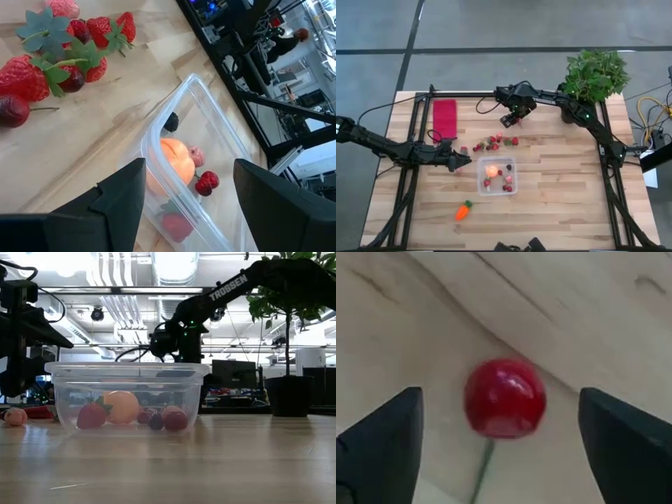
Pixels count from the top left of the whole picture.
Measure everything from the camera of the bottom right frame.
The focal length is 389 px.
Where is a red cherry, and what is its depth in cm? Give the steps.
Position in the image: (503, 398)
Edges: (464, 399), (546, 399)
Span in the image = 546 - 464 = 82 px
Physical span ≈ 2.4 cm
Depth = focal length * physical span / span in the image = 389 * 2.4 / 82 = 11.4 cm
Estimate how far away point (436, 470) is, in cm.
13.0
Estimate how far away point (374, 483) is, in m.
0.065
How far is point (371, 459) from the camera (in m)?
0.066
